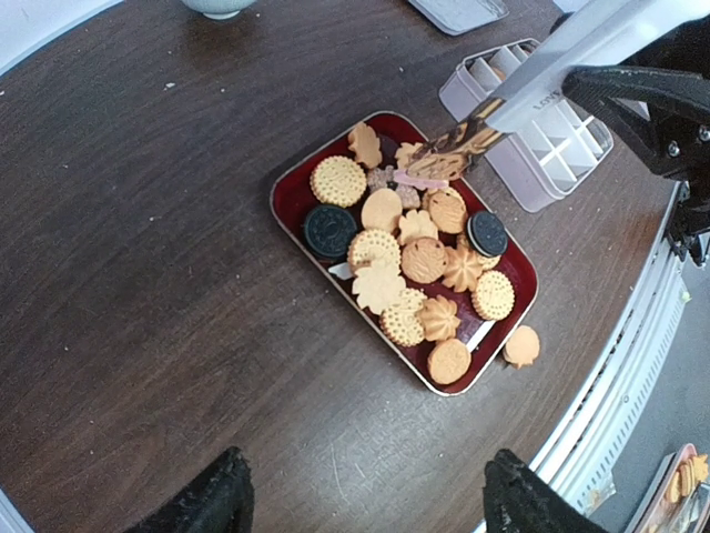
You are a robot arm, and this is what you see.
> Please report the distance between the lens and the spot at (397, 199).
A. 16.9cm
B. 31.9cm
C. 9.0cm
B. 31.9cm
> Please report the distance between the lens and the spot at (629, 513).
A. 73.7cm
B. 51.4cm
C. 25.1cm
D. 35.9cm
D. 35.9cm
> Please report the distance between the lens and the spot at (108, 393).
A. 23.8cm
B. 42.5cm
A. 23.8cm
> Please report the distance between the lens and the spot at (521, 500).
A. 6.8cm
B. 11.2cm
A. 6.8cm
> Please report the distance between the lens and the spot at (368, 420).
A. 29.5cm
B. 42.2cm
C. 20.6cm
A. 29.5cm
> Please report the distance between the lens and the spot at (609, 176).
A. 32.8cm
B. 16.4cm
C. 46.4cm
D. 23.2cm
C. 46.4cm
